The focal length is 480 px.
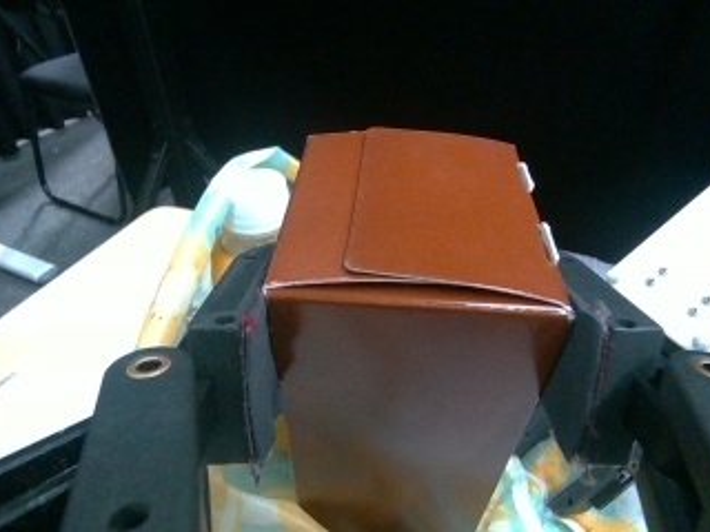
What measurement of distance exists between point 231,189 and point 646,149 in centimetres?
107.0

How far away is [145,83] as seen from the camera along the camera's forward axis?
123.8 centimetres

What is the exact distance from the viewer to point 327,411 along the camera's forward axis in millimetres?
96

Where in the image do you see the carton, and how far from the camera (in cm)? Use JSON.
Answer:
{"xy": [420, 211], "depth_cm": 9.6}

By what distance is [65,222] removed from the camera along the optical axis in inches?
60.66

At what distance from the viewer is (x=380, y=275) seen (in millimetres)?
81

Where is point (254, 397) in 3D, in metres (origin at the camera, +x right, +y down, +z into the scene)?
(-0.016, 0.021, 0.078)

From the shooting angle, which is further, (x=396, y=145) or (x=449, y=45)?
(x=449, y=45)

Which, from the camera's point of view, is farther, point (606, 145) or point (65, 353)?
point (606, 145)

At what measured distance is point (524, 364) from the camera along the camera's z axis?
0.085 meters

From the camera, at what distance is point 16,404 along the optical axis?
317mm

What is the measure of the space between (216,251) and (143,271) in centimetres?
27.0

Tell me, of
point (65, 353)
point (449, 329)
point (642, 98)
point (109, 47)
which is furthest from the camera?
point (109, 47)

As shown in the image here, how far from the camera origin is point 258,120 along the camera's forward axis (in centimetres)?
134.5

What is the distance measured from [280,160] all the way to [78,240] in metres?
1.498

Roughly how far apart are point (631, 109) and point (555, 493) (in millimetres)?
949

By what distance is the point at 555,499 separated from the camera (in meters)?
0.242

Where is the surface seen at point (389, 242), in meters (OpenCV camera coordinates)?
(0.006, -0.004, 0.088)
